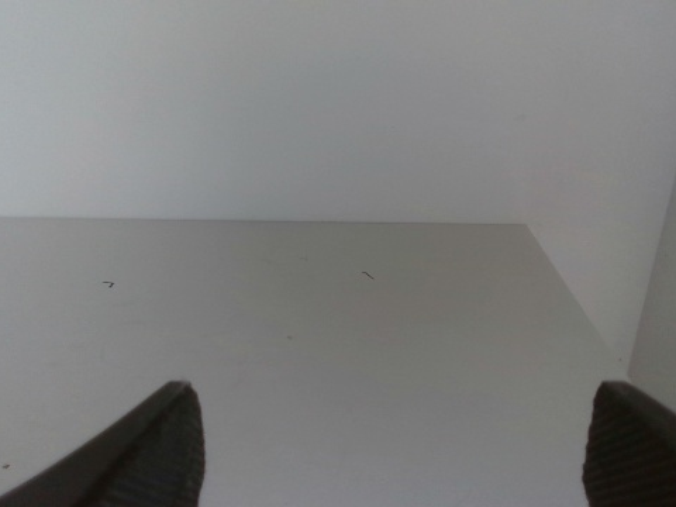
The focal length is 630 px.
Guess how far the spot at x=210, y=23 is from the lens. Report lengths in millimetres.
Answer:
576 millimetres
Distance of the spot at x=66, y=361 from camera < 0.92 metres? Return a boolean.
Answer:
True
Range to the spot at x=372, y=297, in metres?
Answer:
0.528 metres
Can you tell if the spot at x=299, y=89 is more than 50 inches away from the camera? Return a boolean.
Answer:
False
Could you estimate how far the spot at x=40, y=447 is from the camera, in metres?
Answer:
0.366 metres
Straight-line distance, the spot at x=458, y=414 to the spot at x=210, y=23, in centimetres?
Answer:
40.3 centimetres
